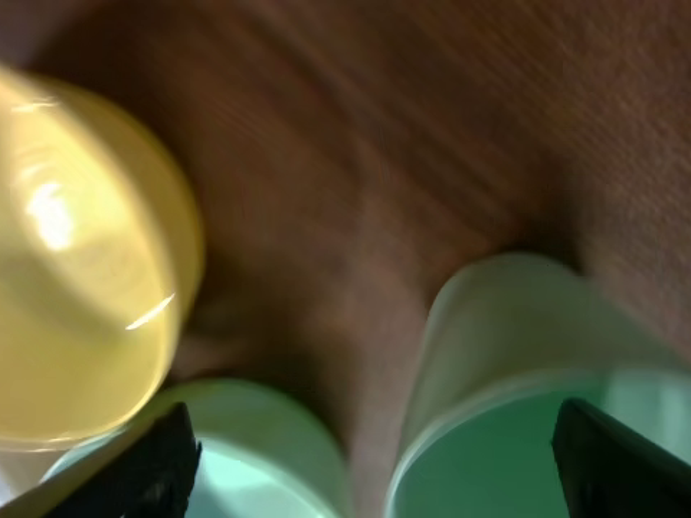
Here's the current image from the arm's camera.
Tell me if the yellow bowl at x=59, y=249 is further right than the fingers.
no

What's the depth to the yellow bowl? Roughly is fine. Reply in plain English.
About 175 mm from the camera.

